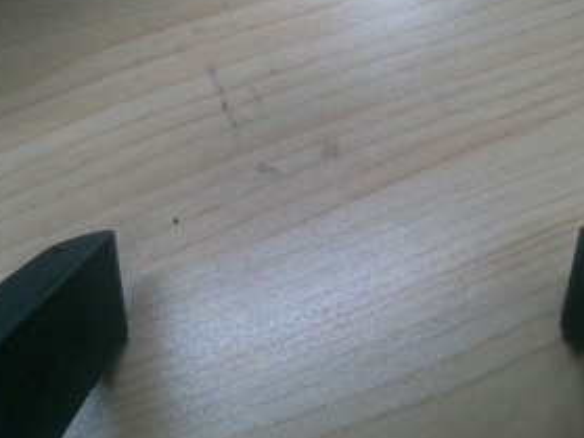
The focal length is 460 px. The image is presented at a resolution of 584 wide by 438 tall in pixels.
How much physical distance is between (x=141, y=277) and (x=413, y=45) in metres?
0.103

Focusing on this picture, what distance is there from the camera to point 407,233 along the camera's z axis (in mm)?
112

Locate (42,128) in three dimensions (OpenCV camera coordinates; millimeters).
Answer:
(-70, -25, 127)

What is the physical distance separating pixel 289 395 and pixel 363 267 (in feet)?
0.110

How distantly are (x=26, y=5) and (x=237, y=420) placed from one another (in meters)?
0.144

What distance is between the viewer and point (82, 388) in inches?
2.93

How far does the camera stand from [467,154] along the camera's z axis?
121 millimetres

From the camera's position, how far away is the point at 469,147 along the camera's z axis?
121mm

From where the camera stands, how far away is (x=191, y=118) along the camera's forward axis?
5.02 inches

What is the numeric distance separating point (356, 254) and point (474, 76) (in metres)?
0.066

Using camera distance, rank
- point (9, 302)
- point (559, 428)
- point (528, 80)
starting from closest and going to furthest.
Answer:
point (9, 302)
point (559, 428)
point (528, 80)

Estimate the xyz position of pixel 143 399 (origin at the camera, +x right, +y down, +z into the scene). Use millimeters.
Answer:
(-32, 39, 98)

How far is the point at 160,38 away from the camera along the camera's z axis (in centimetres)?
14.0

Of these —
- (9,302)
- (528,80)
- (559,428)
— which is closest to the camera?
(9,302)

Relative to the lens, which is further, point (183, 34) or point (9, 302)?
point (183, 34)

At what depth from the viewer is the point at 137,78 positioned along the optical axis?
0.134 metres

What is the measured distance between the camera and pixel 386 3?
5.69 inches

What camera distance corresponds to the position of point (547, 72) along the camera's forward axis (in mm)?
132

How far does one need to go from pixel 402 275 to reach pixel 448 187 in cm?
2.7

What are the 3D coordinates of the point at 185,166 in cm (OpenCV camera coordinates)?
(-2.8, -1.4, 12.1)

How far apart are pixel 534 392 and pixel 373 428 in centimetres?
3.6

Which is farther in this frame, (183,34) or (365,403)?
(183,34)

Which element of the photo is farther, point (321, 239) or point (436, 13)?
point (436, 13)
